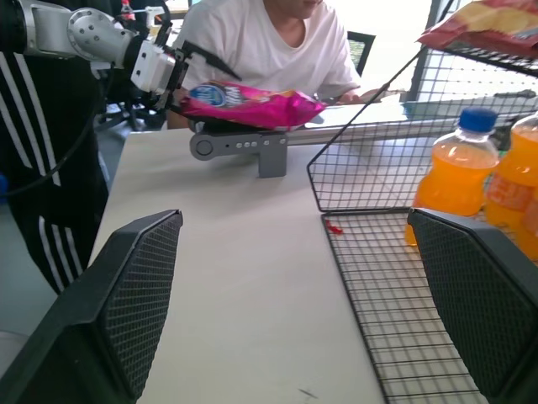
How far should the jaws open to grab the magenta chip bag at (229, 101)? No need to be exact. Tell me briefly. In reality, the magenta chip bag at (229, 101) is 5 centimetres wide.
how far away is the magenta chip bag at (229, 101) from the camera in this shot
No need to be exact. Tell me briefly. The distance from the camera to the magenta chip bag at (229, 101) is 44 centimetres.
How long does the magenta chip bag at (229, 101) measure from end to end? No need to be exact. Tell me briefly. Measured along its longest side, the magenta chip bag at (229, 101) is about 18 centimetres.
